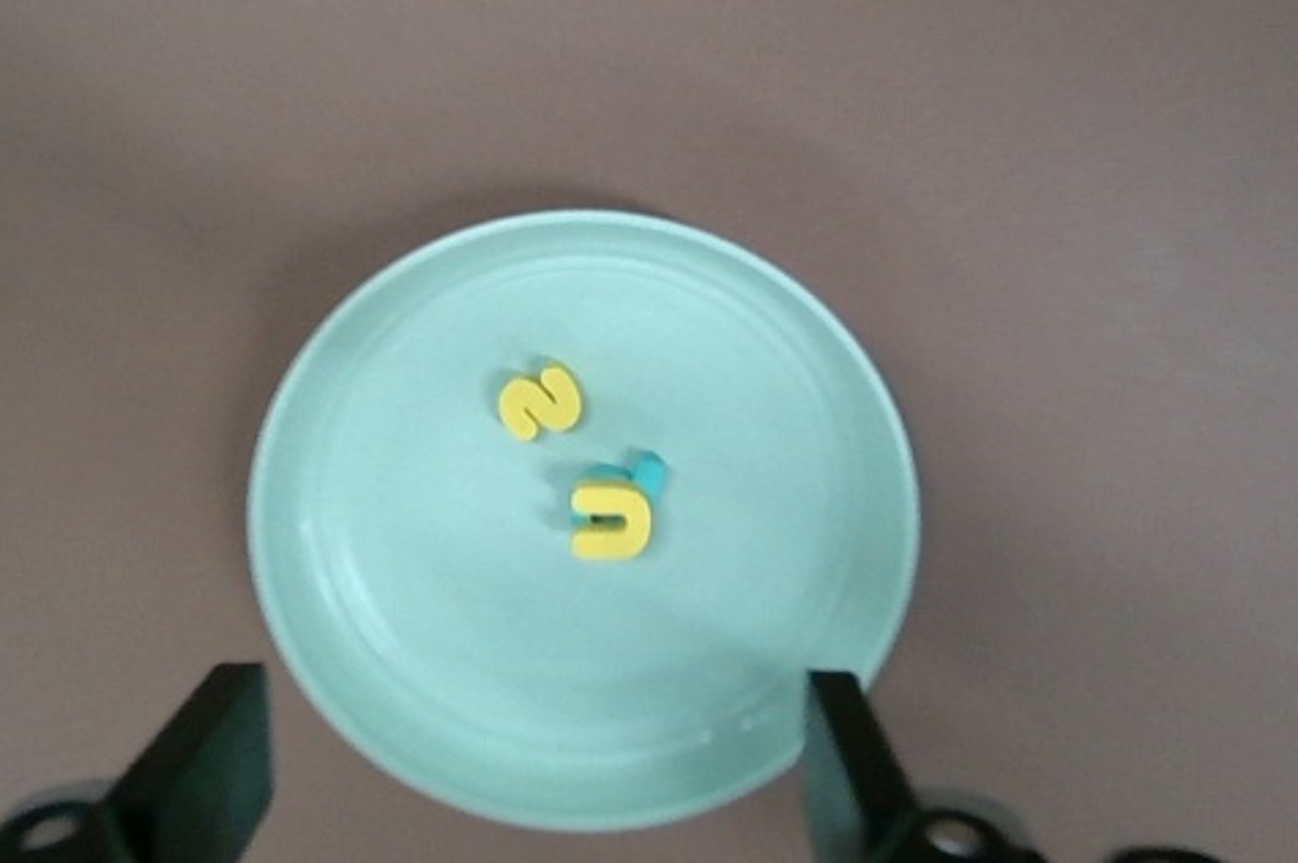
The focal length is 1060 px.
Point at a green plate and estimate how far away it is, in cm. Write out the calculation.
Location: (416, 670)
Endpoints: (355, 745), (807, 293)
Size in pixels = √((807 - 355)² + (745 - 293)²) = 639 px
Physical size ≈ 20.0 cm
Distance = focal length · physical size / size in pixels = 1060 · 20.0 / 639 = 33.2 cm
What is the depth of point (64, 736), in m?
0.361
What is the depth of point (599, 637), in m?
0.345
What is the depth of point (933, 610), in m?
0.349
